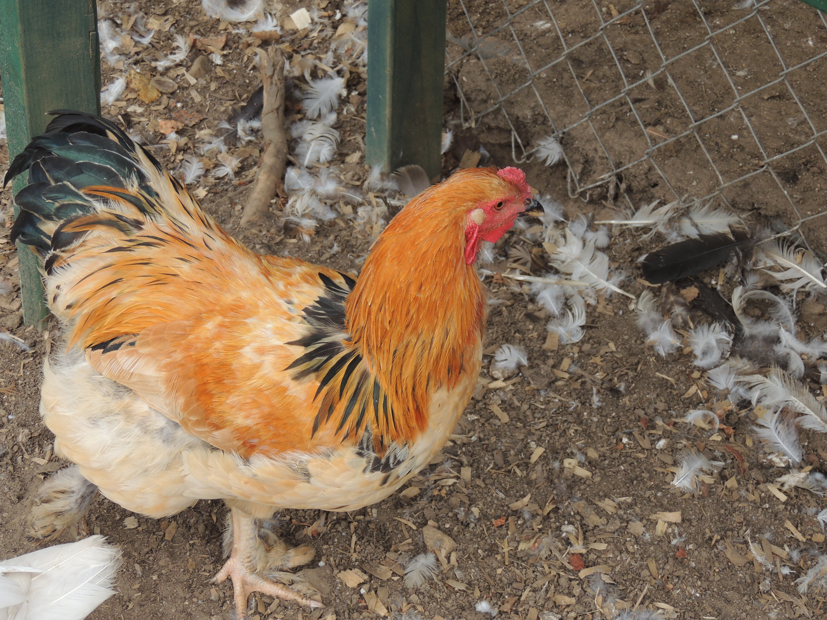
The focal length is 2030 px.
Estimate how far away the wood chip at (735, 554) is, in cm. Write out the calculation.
Endpoints: (724, 541), (746, 563)
Real span: about 3.1 cm
Apparent span = sqrt((746 - 724)^2 + (563 - 541)^2) = 31 px
Distance from the camera = focal length * real span / apparent span = 2030 * 3.1 / 31 = 203.0 cm
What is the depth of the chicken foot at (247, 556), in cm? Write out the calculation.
Endpoints: (232, 508), (323, 606)
Real span: about 12.7 cm
Apparent span = sqrt((323 - 232)^2 + (606 - 508)^2) = 134 px
Distance from the camera = focal length * real span / apparent span = 2030 * 12.7 / 134 = 192.4 cm
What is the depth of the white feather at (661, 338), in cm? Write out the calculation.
Endpoints: (647, 344), (671, 320)
Real span: about 3.9 cm
Apparent span = sqrt((671 - 647)^2 + (344 - 320)^2) = 34 px
Distance from the camera = focal length * real span / apparent span = 2030 * 3.9 / 34 = 232.9 cm
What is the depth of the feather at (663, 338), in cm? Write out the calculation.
Endpoints: (671, 320), (647, 345)
Real span: about 3.9 cm
Apparent span = sqrt((671 - 647)^2 + (345 - 320)^2) = 35 px
Distance from the camera = focal length * real span / apparent span = 2030 * 3.9 / 35 = 226.2 cm
